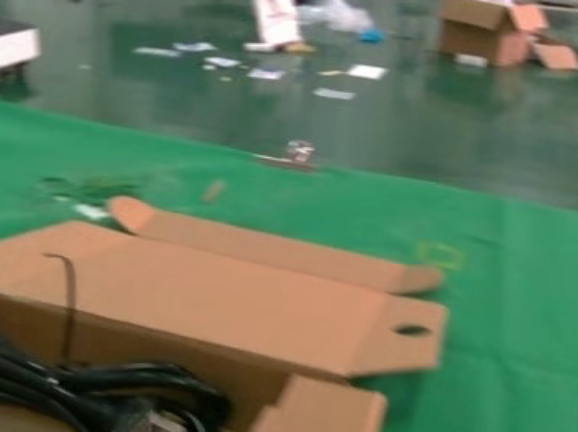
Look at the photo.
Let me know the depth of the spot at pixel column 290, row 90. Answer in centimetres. 331.6 cm.
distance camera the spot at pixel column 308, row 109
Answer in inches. About 121.8 in from the camera.
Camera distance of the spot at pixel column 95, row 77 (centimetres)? Somewhere near 330.5 cm.
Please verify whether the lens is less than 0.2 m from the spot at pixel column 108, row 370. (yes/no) no
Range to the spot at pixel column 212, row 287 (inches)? Roughly 18.4 in.
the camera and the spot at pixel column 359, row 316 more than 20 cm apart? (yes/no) yes
